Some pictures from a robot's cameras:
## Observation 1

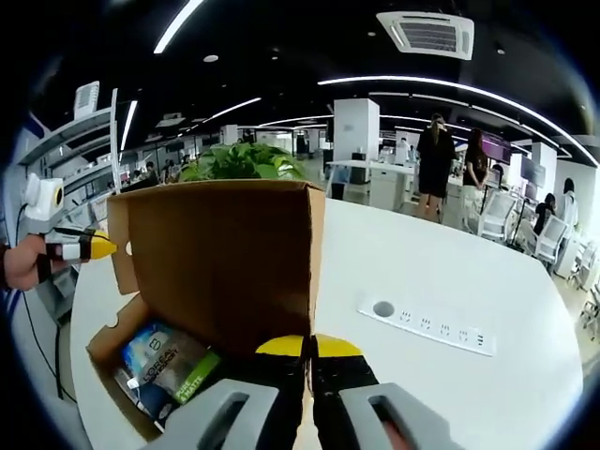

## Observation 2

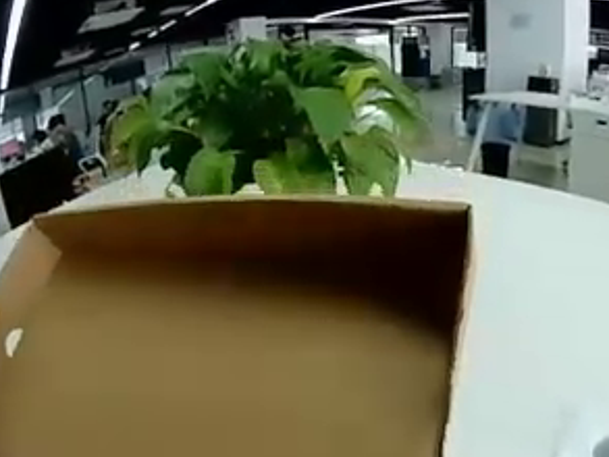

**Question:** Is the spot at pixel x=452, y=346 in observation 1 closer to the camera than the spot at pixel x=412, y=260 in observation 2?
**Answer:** No.

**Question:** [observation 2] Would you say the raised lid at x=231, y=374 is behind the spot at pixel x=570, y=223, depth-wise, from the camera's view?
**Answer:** No.

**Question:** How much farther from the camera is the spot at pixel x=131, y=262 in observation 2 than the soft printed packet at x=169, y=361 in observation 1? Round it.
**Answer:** 4 inches.

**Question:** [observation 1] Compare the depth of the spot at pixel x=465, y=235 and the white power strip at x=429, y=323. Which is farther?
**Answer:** The spot at pixel x=465, y=235.

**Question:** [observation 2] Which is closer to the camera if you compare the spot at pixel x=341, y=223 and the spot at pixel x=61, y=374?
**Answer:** The spot at pixel x=341, y=223.

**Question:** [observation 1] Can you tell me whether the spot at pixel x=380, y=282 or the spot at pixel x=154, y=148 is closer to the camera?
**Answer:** The spot at pixel x=380, y=282.

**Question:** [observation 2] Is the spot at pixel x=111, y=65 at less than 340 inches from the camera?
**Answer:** Yes.

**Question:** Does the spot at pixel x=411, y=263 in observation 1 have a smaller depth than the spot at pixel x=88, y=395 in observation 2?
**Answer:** No.

